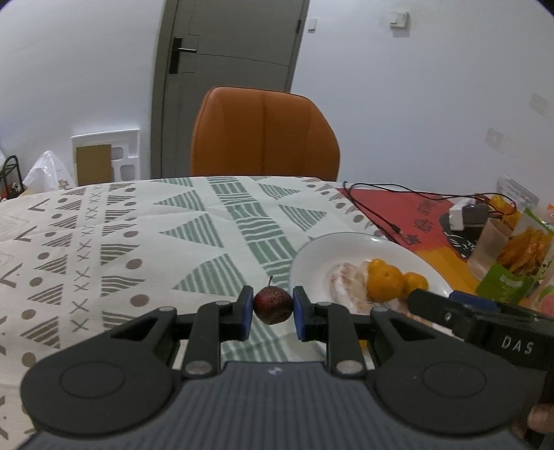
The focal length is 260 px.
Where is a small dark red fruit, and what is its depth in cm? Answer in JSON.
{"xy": [272, 302], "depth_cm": 12.5}
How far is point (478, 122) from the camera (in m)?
0.530
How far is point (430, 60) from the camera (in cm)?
62.1
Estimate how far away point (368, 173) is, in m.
1.018
